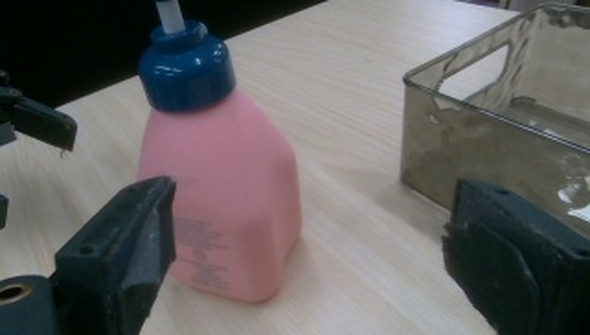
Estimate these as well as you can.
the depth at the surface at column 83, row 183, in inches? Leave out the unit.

12.4

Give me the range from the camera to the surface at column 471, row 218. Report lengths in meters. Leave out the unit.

0.092

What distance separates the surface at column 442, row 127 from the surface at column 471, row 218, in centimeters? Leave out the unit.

13.9

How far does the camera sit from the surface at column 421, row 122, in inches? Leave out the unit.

9.1

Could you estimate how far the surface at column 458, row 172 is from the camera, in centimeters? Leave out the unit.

22.9

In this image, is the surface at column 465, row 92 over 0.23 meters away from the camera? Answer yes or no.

Yes.

